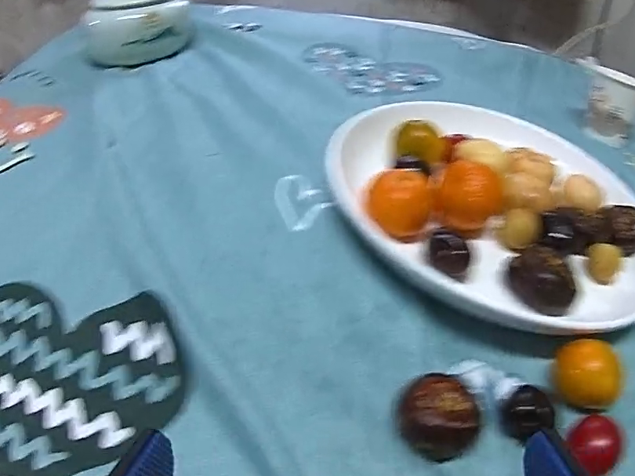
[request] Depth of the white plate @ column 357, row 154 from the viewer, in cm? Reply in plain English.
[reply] 33.2 centimeters from the camera.
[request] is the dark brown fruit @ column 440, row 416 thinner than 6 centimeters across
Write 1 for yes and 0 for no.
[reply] 1
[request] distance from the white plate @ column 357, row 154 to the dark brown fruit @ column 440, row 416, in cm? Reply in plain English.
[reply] Close to 20.3 centimeters.
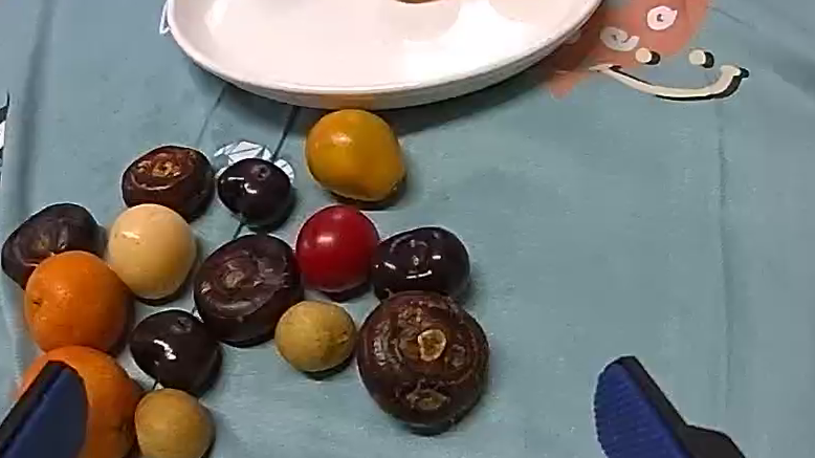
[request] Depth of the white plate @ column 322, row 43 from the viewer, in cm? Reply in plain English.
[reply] 34.7 centimeters from the camera.
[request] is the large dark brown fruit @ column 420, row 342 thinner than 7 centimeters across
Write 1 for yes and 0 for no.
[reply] 1
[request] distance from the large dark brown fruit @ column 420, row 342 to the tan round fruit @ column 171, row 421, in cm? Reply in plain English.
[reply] Close to 8.6 centimeters.
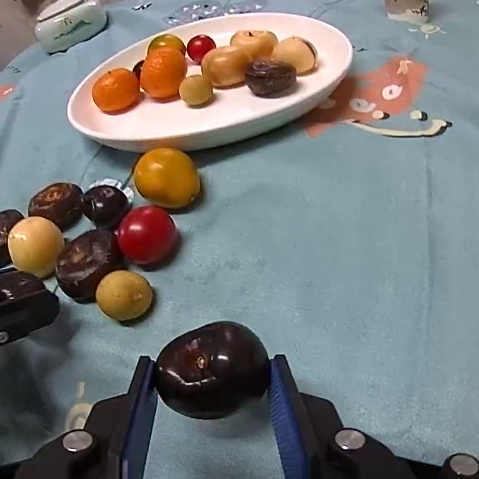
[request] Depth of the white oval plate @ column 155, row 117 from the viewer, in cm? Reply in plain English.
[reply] 30.8 centimeters from the camera.
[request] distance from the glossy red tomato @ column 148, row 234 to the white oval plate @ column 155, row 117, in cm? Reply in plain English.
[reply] Close to 15.4 centimeters.
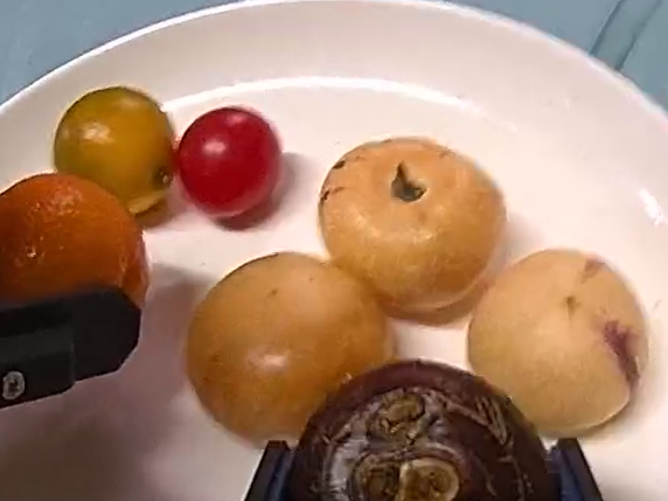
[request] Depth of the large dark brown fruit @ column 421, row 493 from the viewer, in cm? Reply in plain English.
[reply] 10.0 centimeters from the camera.
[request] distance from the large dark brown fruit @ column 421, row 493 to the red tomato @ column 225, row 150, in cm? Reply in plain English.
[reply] Close to 12.2 centimeters.
